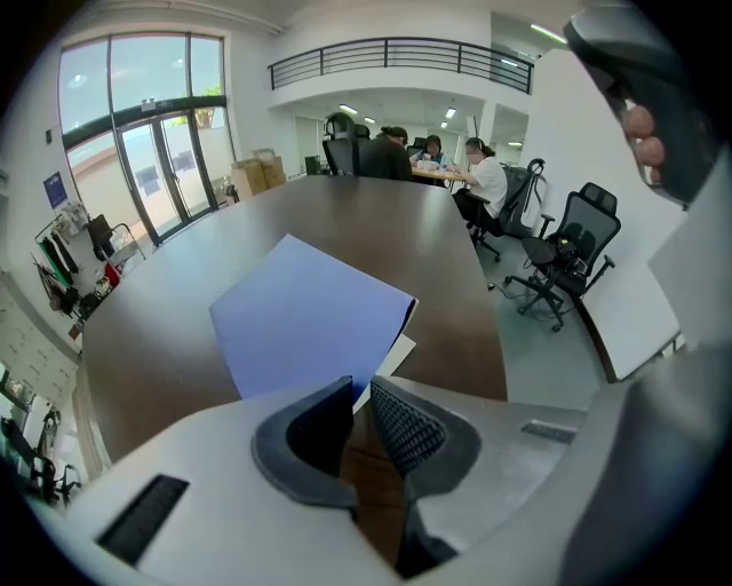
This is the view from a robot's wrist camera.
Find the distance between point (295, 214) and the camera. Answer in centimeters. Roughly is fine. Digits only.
43

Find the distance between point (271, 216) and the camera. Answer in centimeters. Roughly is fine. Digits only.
43

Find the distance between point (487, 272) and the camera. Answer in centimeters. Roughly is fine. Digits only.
162

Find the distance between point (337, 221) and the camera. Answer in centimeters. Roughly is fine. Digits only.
39

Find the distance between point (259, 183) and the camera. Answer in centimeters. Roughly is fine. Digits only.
328

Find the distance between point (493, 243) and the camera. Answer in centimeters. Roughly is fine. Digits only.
210

